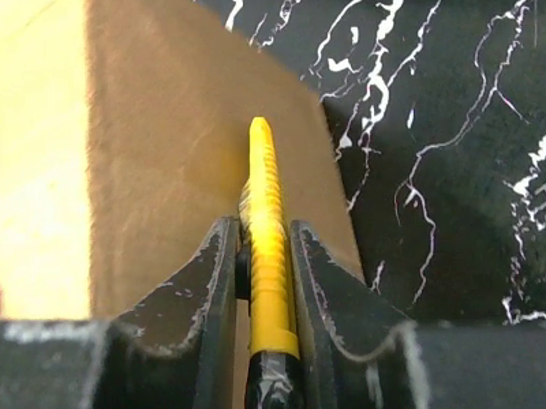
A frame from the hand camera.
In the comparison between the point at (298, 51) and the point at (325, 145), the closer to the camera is the point at (325, 145).
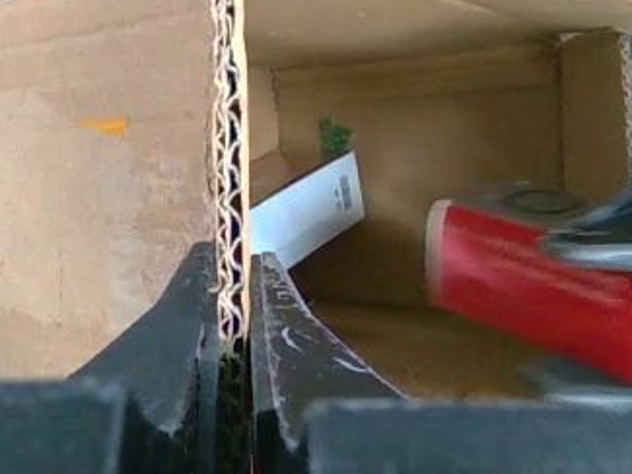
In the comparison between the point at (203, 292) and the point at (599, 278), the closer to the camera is the point at (203, 292).
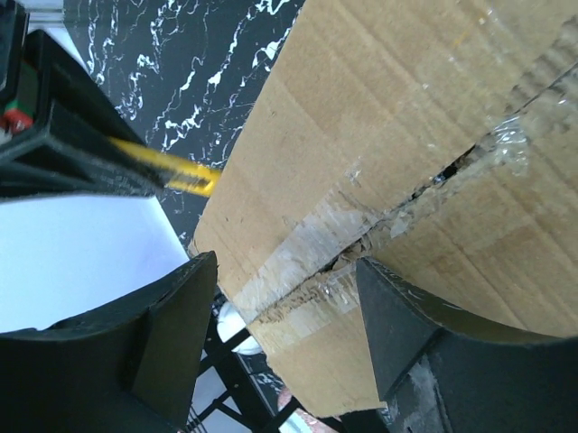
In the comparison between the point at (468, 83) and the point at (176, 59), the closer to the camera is the point at (468, 83).
